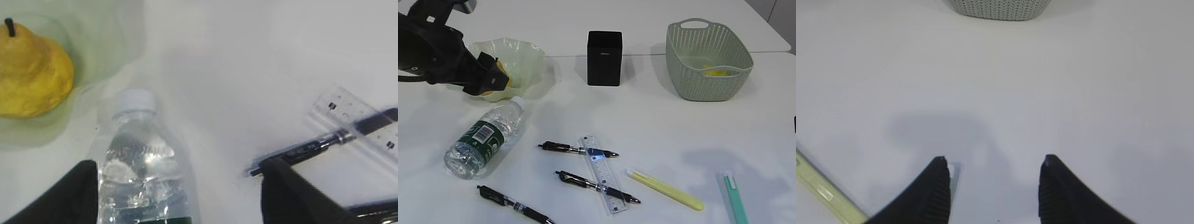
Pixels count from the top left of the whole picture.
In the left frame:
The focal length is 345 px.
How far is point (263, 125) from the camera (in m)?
0.29
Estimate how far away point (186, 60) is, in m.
0.31
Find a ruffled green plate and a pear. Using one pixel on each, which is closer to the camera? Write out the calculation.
Ruffled green plate: pixel (106, 20), depth ≈ 29.7 cm
Pear: pixel (20, 73), depth ≈ 23.4 cm
Comparison: 23.4 < 29.7
Closer: pear
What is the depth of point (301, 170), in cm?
27.1
